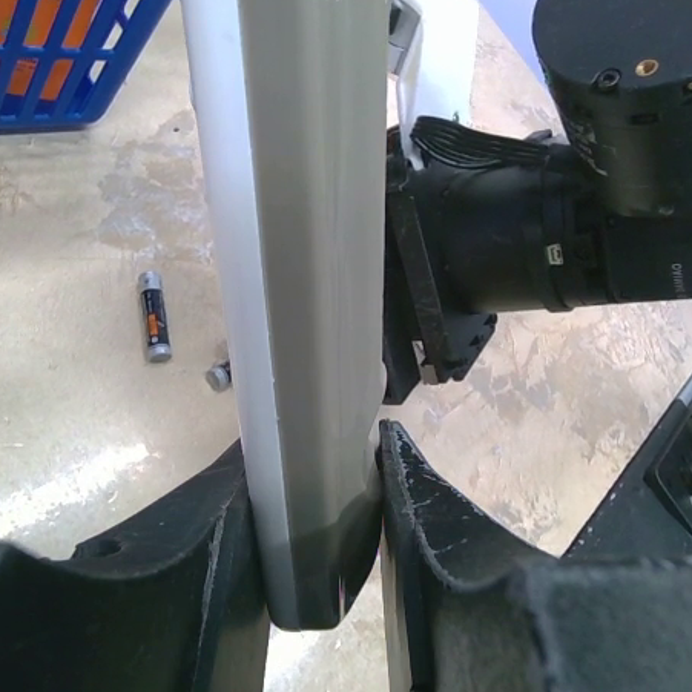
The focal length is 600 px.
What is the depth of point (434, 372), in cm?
23.1
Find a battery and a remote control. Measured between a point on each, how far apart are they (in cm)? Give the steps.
Battery: at (155, 315), depth ≈ 26.5 cm
Remote control: at (309, 264), depth ≈ 7.3 cm
Offset across the image ≈ 8.6 cm
Depth offset = 26.5 − 7.3 = 19.2 cm
Straight-line distance = √(offset across the image² + depth offset²) = √(8.6² + 19.2²) = 21.0 cm
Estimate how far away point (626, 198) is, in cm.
16.1
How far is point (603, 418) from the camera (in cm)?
45.0
